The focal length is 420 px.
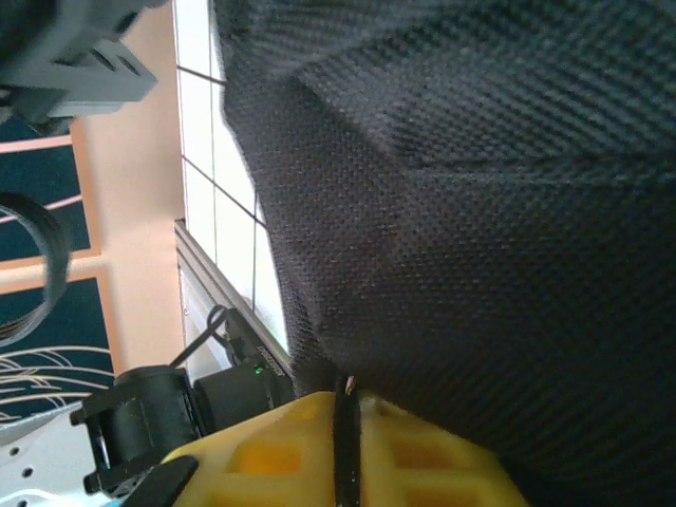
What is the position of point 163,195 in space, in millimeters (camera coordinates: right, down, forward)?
(-239, -85, 570)

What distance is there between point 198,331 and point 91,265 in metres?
0.167

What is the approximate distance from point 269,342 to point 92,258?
325 mm

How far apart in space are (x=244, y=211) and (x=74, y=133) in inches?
10.39

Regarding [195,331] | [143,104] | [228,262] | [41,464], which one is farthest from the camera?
[195,331]

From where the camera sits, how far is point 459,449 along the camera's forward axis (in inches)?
2.55

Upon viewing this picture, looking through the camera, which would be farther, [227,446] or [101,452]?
[101,452]

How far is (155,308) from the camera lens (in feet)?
2.105

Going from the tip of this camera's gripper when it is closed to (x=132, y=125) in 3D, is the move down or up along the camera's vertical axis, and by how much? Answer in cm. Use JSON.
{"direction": "up", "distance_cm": 19.8}

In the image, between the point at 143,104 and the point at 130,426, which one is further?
the point at 143,104

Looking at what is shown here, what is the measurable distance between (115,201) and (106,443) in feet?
1.128

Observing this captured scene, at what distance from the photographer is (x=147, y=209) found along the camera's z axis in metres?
0.568

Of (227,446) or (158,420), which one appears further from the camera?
(158,420)

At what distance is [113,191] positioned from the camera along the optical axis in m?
0.533

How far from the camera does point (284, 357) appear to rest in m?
0.369

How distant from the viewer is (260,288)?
382mm

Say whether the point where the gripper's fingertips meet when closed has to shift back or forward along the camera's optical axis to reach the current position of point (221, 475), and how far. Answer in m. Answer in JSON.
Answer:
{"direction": "back", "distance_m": 0.035}

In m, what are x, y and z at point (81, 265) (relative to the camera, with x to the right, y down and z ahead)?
(-0.341, 0.010, 0.551)

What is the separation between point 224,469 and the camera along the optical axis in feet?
0.198

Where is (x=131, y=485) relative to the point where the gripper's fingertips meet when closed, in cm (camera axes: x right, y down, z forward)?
(-14.5, 12.4, 19.4)

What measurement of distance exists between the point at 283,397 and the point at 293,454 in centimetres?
30.6

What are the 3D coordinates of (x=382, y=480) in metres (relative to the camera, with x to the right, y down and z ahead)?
(0.006, 0.031, 0.057)

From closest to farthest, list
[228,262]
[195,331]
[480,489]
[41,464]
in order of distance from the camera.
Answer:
[480,489]
[41,464]
[228,262]
[195,331]

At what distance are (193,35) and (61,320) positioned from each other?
418 millimetres

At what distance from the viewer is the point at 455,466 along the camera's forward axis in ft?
0.203

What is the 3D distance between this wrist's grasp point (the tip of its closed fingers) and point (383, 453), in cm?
3.0

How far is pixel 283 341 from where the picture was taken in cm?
36.3
